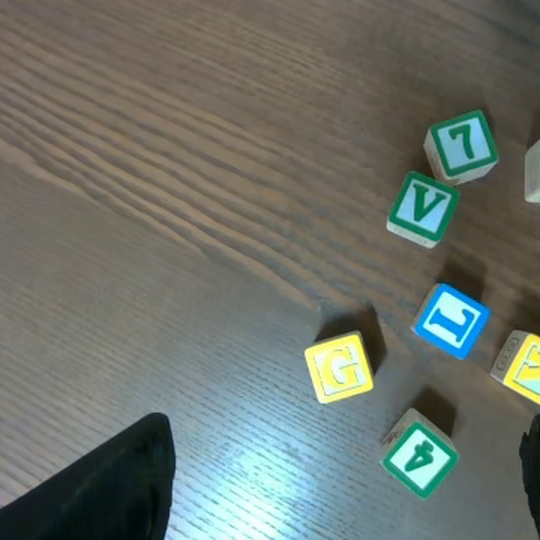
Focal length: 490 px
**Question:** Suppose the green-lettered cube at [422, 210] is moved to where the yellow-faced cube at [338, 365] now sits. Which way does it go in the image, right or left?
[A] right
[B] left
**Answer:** B

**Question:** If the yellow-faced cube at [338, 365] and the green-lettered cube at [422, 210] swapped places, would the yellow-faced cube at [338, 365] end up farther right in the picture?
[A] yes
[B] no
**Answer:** A

